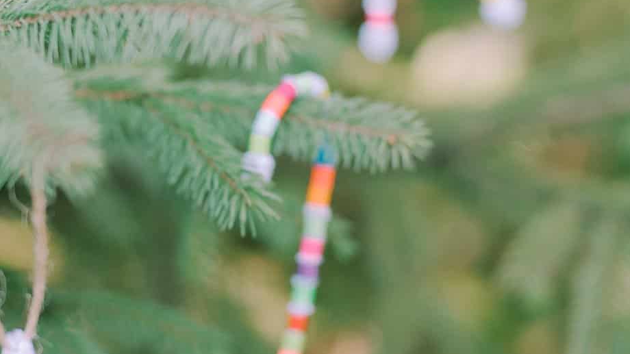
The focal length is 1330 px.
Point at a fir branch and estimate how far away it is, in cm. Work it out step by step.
Pixel: (298, 126)
Edges: (79, 83), (428, 146)
Size in pixels = sqrt((428 - 79)^2 + (146 - 83)^2) = 355 px
Actual size ≈ 10.1 cm
Distance from the camera = focal length * actual size / size in pixels = 1330 * 10.1 / 355 = 37.8 cm
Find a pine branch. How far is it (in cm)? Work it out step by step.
Pixel: (157, 19)
Edges: (4, 19), (298, 16)
Size in pixels = sqrt((298 - 4)^2 + (19 - 16)^2) = 294 px
Actual size ≈ 7.2 cm
Distance from the camera = focal length * actual size / size in pixels = 1330 * 7.2 / 294 = 32.6 cm
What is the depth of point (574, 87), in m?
0.590
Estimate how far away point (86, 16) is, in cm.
32.6
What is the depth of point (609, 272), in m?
0.545
